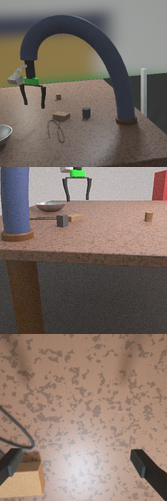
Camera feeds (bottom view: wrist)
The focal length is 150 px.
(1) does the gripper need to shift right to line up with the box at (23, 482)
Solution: Nope.
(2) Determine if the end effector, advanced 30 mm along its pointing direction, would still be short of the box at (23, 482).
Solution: Yep.
